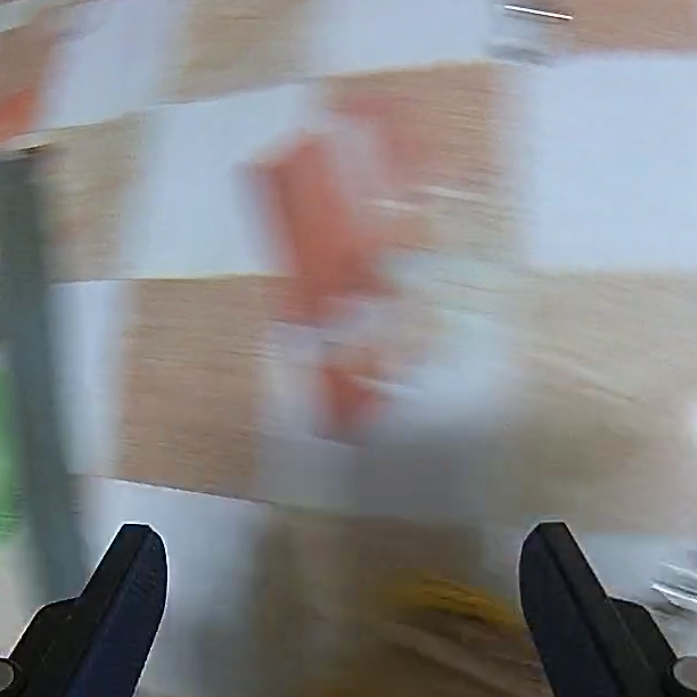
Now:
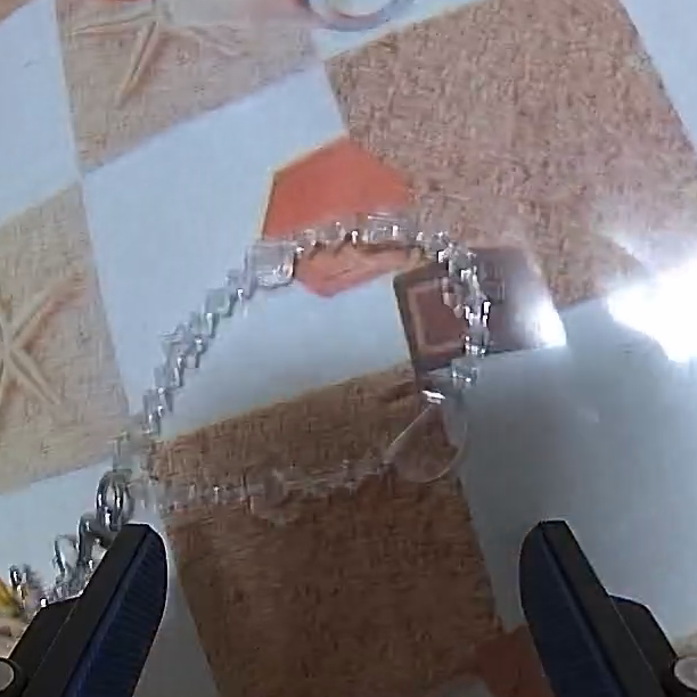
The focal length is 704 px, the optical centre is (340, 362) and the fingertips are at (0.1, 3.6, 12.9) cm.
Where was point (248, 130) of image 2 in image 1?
out of view
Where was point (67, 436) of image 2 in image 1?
[672, 506]
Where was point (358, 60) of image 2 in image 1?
out of view
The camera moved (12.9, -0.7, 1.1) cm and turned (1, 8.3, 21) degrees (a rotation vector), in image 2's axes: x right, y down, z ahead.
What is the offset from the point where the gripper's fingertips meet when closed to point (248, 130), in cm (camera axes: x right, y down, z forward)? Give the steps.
Same point in image 1: out of view, so can't triangulate
Depth ≈ 14.5 cm
Right of the camera ≈ -2.0 cm
Down from the camera ≈ -5.0 cm
From the fingertips = (right, down, depth) - fingertips = (-2.0, -5.0, 14.5) - (0.1, 3.6, 12.9) = (-2.1, -8.6, 1.6) cm
Would closing now pinch that exact spot? no
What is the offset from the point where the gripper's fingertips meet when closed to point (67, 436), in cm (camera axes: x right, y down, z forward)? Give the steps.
Same point in image 1: (672, 506)
Lens distortion: too large to triangulate
Depth ≈ 15.5 cm
Right of the camera ≈ -6.4 cm
Down from the camera ≈ 1.7 cm
From the fingertips = (right, down, depth) - fingertips = (-6.4, 1.7, 15.5) - (0.1, 3.6, 12.9) = (-6.5, -1.9, 2.6) cm
Would closing now pinch that exact spot? no
